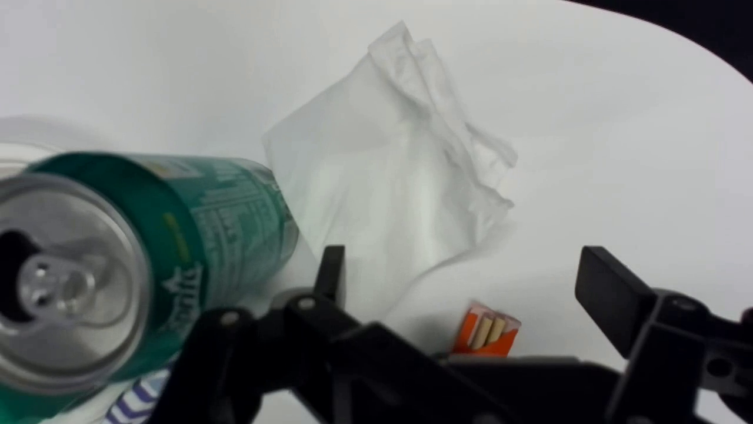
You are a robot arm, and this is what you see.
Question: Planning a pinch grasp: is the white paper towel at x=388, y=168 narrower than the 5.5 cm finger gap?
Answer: No.

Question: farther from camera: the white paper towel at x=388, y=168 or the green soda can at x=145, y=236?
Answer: The white paper towel is further.

